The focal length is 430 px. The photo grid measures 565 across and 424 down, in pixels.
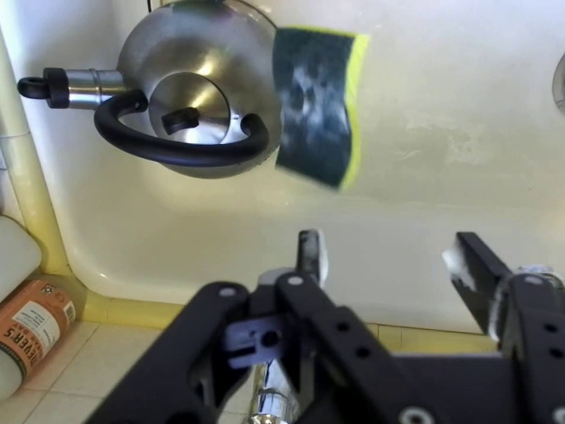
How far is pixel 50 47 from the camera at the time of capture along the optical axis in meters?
0.415

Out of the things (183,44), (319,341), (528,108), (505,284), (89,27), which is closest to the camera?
(319,341)

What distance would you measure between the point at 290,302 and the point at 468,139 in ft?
1.543

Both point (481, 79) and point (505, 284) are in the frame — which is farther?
point (481, 79)

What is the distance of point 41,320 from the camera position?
1.412ft

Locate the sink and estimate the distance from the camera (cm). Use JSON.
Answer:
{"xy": [485, 170], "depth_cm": 52.6}

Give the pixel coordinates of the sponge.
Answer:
[313,106]

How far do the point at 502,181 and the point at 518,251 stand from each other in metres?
0.091

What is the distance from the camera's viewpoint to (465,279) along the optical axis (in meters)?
0.158

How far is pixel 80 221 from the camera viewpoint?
1.610ft

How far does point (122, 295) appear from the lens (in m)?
0.504

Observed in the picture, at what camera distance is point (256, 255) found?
537mm

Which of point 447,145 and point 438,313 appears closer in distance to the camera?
point 438,313

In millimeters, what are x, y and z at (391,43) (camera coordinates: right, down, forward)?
(121, -188, 476)

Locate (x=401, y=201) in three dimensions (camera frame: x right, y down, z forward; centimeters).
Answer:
(15.7, -1.4, 56.0)

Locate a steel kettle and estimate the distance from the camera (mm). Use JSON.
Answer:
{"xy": [210, 105], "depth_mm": 403}

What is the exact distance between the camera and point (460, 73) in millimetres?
480

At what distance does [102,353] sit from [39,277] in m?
0.105

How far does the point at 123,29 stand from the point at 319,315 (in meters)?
0.476

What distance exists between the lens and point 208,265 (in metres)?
0.524
